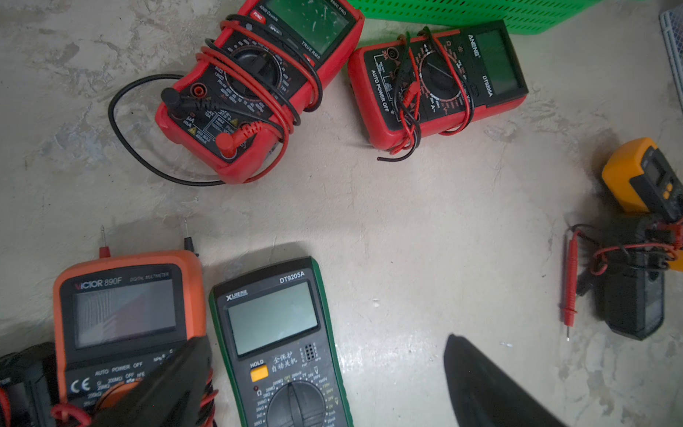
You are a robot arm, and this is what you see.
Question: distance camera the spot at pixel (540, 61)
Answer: roughly 12.3 in

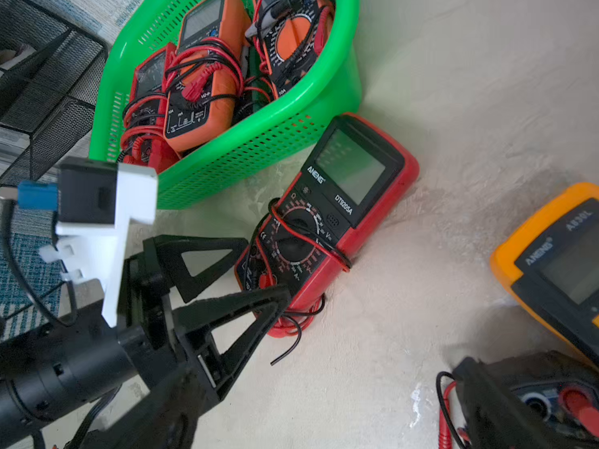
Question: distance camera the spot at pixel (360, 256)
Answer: roughly 9.5 in

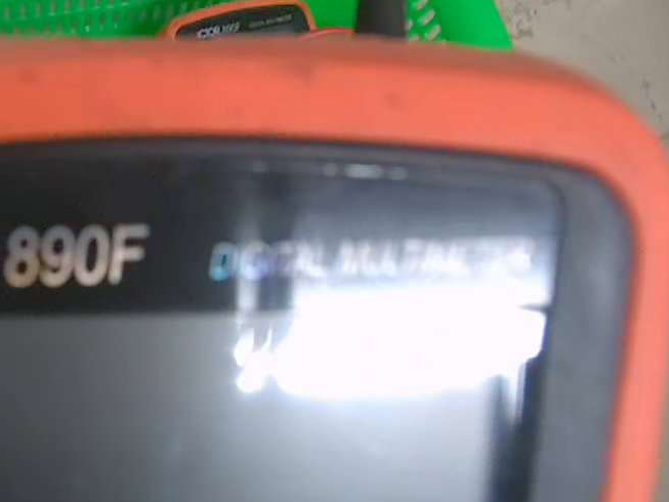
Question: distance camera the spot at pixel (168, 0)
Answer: roughly 12.7 in

